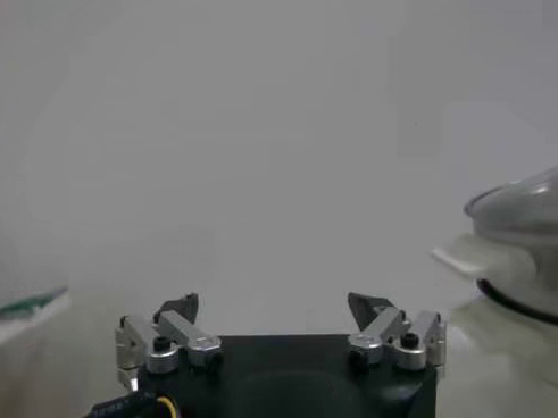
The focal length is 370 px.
Q1. In this picture, how far from the camera is pixel column 302, row 310? Roughly is fine.
A1. 62 cm

Q2. what is distance of pixel column 101, row 282 to the camera
Roughly is fine.
A2. 63 cm

Q3. What's the distance from my viewpoint to pixel column 65, row 278? Roughly is fine.
A3. 63 cm

Q4. Pixel column 318, row 105: more than 50 cm from the lens or not? Answer yes or no.
A4. yes

